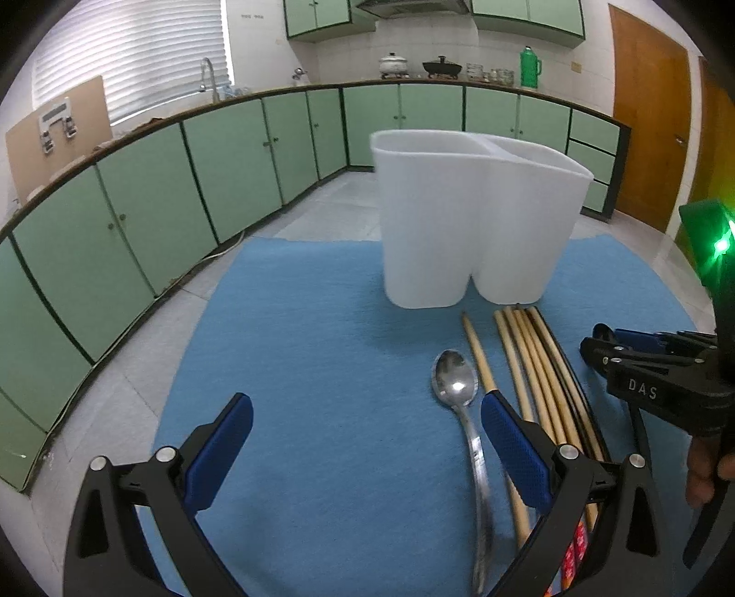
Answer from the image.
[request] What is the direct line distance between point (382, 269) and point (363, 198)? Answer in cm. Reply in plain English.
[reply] Close to 157.3 centimetres.
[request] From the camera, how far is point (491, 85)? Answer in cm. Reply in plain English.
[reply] I'd estimate 123.5 centimetres.
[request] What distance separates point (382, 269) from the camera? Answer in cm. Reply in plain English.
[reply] Roughly 26.1 centimetres.
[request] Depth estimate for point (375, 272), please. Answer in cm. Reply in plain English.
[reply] 26.0 centimetres, roughly.
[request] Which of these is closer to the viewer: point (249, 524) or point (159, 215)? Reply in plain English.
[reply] Closer: point (249, 524)
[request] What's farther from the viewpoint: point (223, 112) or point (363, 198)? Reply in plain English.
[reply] It would be point (363, 198).
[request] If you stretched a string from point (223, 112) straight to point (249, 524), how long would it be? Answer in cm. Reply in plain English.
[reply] About 152.0 centimetres, straight-line.
